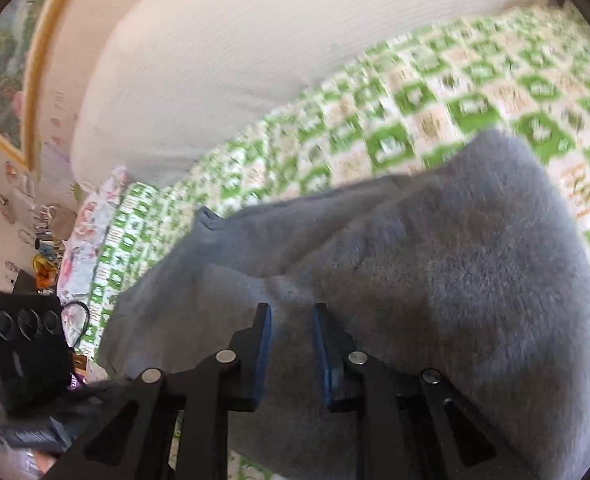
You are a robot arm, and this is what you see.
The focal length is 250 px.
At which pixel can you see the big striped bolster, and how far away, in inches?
big striped bolster not visible
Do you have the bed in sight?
yes
